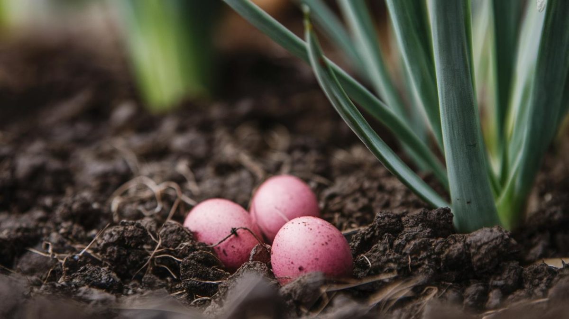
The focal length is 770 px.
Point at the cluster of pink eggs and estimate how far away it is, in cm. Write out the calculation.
Pixel: (276, 227)
Opposite edges: (189, 213), (349, 247)
Apparent size = √((349 − 189)² + (247 − 213)²) = 164 px
Actual size ≈ 5.3 cm
Depth = focal length × actual size ÷ apparent size = 770 × 5.3 ÷ 164 = 24.9 cm
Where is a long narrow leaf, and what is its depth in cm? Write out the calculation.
Pixel: (363, 124)
Opposite edges: (305, 19), (431, 205)
Apparent size = √((431 − 305)² + (205 − 19)²) = 225 px
Actual size ≈ 6.8 cm
Depth = focal length × actual size ÷ apparent size = 770 × 6.8 ÷ 225 = 23.3 cm
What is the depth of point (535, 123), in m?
0.246
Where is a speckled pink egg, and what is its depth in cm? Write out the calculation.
Pixel: (310, 250)
Opposite edges: (272, 249), (350, 251)
Apparent size = √((350 − 272)² + (251 − 249)²) = 78 px
Actual size ≈ 2.3 cm
Depth = focal length × actual size ÷ apparent size = 770 × 2.3 ÷ 78 = 22.7 cm
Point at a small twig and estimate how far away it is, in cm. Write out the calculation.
Pixel: (235, 233)
Opposite edges: (207, 246), (254, 233)
Apparent size = √((254 − 207)² + (246 − 233)²) = 49 px
Actual size ≈ 1.6 cm
Depth = focal length × actual size ÷ apparent size = 770 × 1.6 ÷ 49 = 25.1 cm
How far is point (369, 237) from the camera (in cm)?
24.7
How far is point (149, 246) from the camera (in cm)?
25.4
